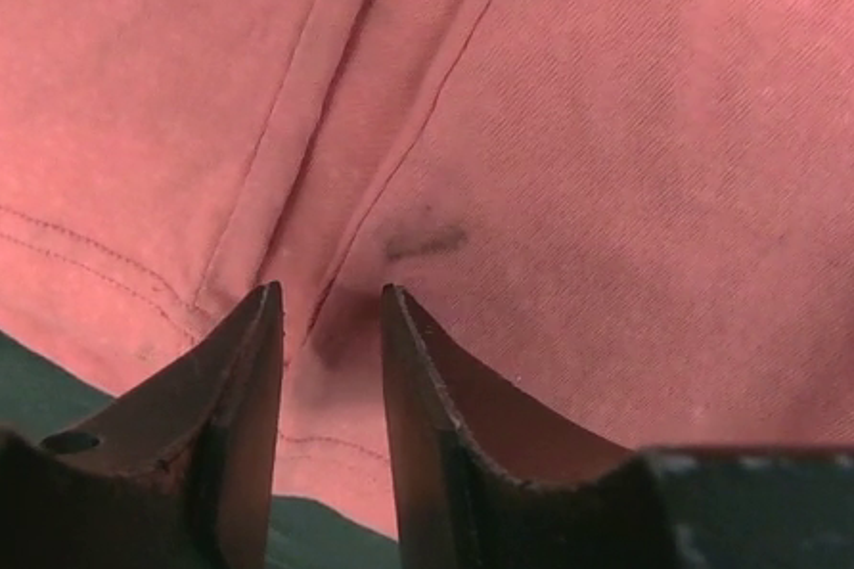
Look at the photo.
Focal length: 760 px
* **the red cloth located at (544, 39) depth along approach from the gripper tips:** 0.028m
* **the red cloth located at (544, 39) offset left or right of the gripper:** 0.038m right
